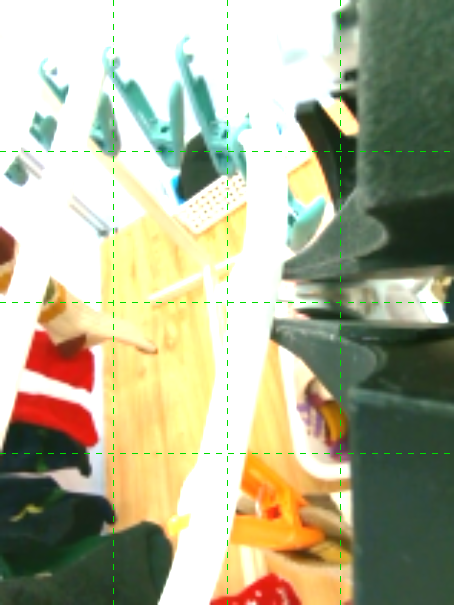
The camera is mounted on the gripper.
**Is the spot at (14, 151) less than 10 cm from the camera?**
no

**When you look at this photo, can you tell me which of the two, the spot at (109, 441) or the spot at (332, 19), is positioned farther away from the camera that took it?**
the spot at (109, 441)

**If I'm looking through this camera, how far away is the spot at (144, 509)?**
62 cm

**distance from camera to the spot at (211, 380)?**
68 cm

